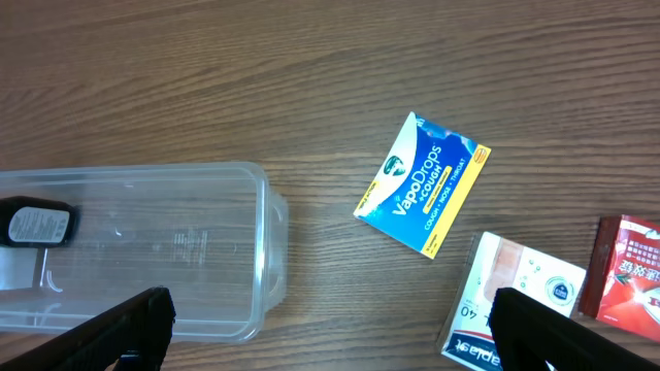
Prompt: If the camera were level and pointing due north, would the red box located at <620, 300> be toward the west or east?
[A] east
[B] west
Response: [A]

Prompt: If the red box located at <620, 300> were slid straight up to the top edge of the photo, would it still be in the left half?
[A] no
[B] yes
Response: [A]

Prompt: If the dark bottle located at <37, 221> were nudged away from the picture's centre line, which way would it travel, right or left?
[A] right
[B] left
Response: [B]

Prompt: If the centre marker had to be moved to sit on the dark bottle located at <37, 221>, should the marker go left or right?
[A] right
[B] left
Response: [B]

